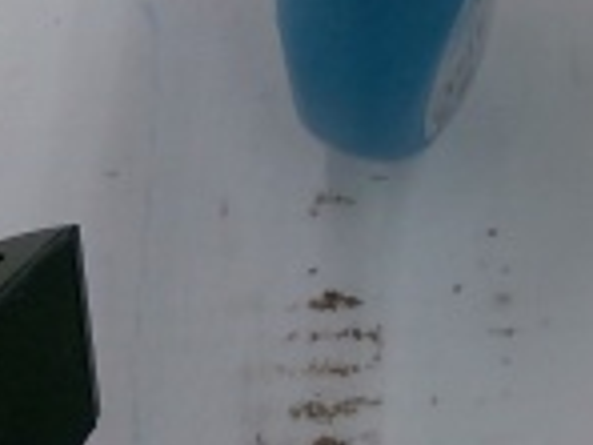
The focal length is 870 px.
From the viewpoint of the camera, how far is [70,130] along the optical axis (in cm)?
30.0

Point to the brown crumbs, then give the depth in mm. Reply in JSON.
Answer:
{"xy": [338, 370], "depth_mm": 275}

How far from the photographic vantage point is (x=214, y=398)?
0.275 meters

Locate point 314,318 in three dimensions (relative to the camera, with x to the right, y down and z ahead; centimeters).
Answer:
(0.6, 3.1, 27.9)

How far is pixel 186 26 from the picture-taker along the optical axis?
1.006 feet

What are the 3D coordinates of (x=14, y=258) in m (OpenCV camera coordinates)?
(-0.030, 0.004, 0.097)

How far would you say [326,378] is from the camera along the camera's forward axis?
0.274 metres

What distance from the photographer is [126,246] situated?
28.9 cm

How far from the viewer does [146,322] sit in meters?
0.282

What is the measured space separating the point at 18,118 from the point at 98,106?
2.7 centimetres

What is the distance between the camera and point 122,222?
0.291 metres

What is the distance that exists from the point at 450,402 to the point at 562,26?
0.136m

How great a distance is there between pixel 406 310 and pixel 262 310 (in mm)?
46

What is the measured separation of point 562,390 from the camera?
268 millimetres
